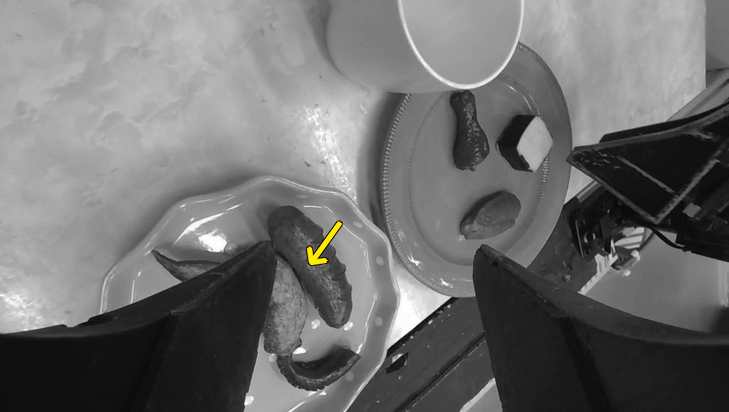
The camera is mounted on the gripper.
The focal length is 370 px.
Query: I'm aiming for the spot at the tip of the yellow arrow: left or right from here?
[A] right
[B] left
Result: [B]
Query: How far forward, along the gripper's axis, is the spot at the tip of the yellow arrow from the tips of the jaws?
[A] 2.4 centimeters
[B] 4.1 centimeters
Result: [B]
